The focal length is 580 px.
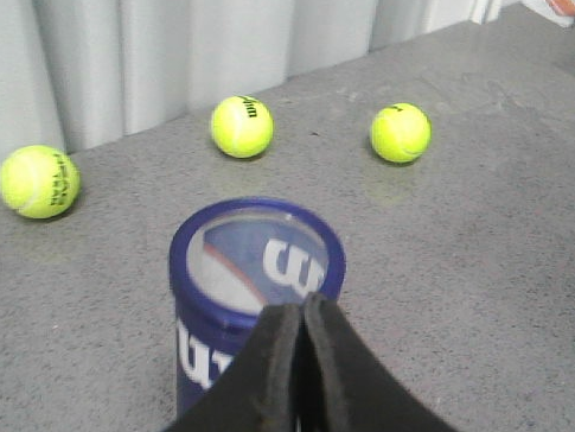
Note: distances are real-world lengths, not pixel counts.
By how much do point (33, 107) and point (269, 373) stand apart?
531 millimetres

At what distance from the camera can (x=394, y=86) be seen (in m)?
0.81

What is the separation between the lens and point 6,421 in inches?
16.04

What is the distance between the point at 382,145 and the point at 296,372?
1.859 feet

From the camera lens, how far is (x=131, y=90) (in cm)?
62.0

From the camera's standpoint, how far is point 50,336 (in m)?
0.46

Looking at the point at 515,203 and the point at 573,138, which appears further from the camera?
the point at 573,138

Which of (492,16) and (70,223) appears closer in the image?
(70,223)

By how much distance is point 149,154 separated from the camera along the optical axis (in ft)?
2.10

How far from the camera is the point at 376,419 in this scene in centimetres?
7.5

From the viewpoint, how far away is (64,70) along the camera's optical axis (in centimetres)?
56.0

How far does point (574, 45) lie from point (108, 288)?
0.85 metres

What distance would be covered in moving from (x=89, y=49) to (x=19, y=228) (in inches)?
7.05

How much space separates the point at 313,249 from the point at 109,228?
330 mm

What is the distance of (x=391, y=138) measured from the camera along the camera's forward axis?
635 mm

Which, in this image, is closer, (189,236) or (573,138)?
(189,236)

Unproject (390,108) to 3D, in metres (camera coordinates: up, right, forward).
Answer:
(0.121, 0.116, 0.650)

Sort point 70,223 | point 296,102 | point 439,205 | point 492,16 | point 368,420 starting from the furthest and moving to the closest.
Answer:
1. point 492,16
2. point 296,102
3. point 439,205
4. point 70,223
5. point 368,420

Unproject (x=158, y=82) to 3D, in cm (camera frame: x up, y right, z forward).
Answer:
(14.5, -14.0, 63.3)

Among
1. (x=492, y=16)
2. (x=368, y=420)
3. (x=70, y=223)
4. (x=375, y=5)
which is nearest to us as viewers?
(x=368, y=420)

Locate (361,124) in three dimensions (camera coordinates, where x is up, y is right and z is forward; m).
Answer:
(0.116, 0.093, 0.728)

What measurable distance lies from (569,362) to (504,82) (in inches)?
19.15

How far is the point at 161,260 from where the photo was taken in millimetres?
528
